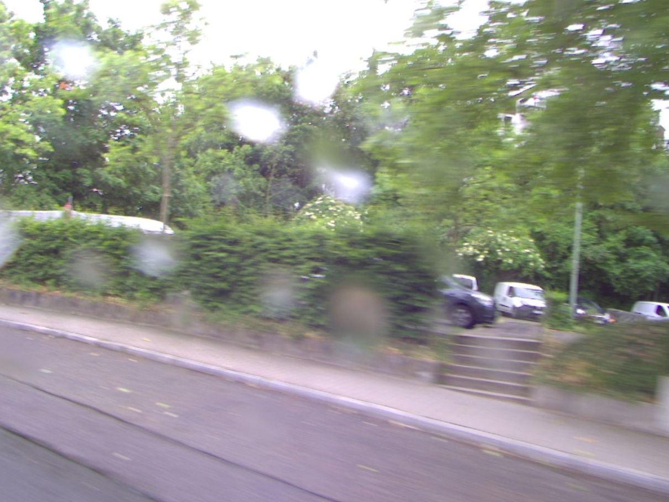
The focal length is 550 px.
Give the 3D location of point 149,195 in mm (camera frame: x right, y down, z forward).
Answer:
(-7706, -2206, 22496)

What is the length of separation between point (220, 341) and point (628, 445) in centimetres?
723

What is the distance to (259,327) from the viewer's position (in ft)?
34.7

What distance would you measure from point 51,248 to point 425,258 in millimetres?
9384

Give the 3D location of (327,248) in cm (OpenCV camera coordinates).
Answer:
(-16, -4, 1062)

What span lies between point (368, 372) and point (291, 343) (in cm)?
164

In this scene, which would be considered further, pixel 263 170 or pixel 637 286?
pixel 263 170

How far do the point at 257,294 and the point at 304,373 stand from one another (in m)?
2.96

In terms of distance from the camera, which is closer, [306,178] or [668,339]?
[668,339]

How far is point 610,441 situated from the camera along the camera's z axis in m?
6.76

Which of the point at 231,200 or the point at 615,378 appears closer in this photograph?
the point at 615,378

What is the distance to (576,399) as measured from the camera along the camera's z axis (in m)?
7.95

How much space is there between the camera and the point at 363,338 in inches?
399

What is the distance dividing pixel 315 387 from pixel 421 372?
213 cm

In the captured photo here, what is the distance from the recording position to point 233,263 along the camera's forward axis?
11333mm

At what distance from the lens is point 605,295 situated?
3410cm

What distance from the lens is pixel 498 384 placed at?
28.6ft

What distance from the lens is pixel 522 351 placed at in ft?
31.3

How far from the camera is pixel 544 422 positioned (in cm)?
738

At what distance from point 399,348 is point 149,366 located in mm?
4211

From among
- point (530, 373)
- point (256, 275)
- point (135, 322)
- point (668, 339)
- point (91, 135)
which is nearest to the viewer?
point (668, 339)

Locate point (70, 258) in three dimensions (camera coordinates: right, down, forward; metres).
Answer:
(-6.52, 0.16, 13.14)

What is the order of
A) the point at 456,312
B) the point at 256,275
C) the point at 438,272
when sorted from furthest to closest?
the point at 456,312, the point at 256,275, the point at 438,272
